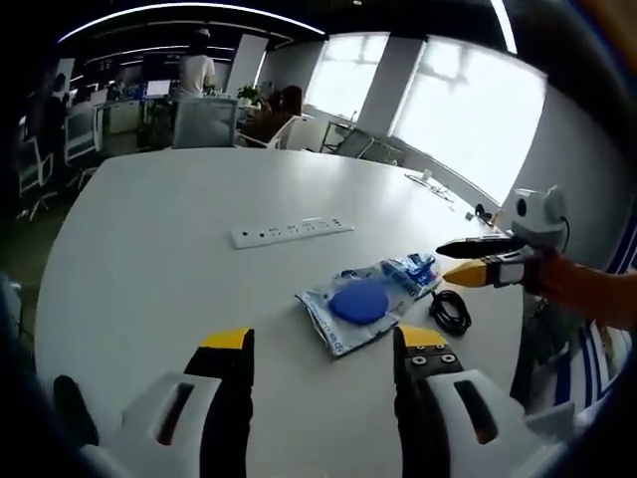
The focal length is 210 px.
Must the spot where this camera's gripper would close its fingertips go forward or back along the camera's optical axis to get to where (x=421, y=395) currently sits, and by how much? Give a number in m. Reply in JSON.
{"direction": "back", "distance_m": 0.073}

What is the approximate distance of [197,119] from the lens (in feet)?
3.487

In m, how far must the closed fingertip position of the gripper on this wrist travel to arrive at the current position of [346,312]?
0.187

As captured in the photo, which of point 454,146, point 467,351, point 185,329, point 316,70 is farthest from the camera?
point 316,70

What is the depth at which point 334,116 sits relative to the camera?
318.9 cm

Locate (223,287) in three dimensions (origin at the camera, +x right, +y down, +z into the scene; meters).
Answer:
(-0.148, 0.073, 0.278)

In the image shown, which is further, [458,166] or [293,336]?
[458,166]

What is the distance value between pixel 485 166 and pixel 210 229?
2493 mm

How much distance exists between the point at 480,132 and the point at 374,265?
2376 mm

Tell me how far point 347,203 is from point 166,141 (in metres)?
3.697

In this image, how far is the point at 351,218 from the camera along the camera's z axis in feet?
1.851

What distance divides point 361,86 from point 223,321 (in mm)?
3620

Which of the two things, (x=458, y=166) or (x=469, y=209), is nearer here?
(x=469, y=209)

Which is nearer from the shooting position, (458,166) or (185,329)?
(185,329)

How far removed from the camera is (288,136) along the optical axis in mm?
3116

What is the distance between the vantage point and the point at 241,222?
1.335 feet

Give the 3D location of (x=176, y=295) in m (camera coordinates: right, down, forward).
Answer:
(-0.208, 0.081, 0.235)

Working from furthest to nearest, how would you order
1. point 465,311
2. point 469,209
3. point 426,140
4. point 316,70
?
point 316,70, point 426,140, point 469,209, point 465,311

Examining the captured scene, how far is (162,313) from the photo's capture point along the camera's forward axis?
205 millimetres

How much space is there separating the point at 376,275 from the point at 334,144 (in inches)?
119.63

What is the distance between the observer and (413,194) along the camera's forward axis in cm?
100.5

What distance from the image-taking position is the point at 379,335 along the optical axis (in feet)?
0.930

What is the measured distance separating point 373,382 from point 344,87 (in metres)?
3.936

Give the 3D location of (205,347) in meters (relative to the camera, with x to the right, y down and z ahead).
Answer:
(-0.051, 0.047, 0.071)

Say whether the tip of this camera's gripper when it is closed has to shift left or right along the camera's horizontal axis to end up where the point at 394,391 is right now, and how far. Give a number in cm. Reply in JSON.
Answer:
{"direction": "right", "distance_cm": 10.0}

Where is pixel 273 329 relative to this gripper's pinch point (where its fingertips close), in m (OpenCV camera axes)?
(-0.065, 0.071, 0.129)

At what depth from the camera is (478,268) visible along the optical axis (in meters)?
0.176
